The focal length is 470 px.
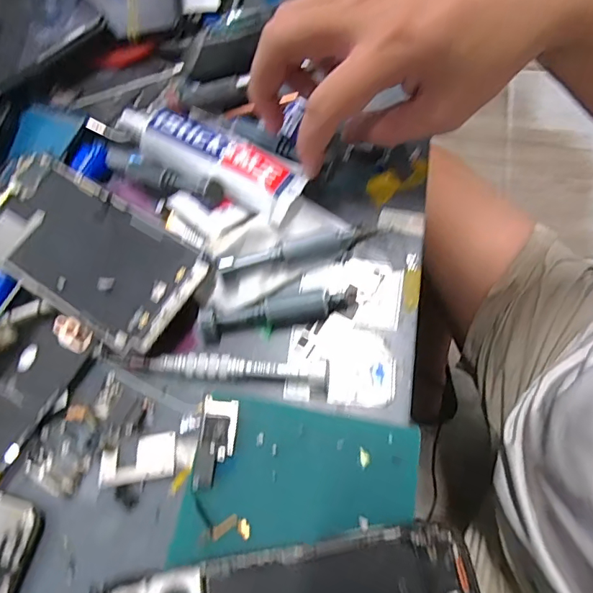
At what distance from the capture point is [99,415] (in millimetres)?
251

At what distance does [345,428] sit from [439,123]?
6.67 inches

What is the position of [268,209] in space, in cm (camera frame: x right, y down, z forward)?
(-1.7, -5.3, 28.3)

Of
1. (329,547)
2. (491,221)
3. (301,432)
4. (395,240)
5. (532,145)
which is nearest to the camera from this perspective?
(329,547)

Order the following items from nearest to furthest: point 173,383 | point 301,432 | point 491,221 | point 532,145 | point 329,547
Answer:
1. point 329,547
2. point 301,432
3. point 173,383
4. point 491,221
5. point 532,145

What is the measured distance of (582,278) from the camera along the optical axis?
20.12 inches

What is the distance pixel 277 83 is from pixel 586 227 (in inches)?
41.93

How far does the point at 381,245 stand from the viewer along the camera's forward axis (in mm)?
288

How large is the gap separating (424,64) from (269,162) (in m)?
0.105

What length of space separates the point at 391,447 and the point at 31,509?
0.184 metres

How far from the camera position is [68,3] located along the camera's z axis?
373 mm

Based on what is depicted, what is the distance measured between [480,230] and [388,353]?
368 mm

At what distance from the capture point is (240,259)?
268 millimetres

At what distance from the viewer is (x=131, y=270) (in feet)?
0.883

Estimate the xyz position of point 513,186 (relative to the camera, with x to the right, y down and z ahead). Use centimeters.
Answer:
(52.5, -26.7, 112.5)

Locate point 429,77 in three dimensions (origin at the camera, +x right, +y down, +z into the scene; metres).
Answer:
(0.067, -0.110, 0.233)

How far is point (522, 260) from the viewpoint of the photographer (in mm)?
521

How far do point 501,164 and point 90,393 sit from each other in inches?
45.85

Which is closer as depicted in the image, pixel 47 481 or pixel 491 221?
pixel 47 481

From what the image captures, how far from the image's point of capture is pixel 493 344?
534 millimetres

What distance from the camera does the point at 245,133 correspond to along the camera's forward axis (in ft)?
0.980

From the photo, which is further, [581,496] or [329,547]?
[581,496]

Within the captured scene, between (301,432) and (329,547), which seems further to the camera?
(301,432)
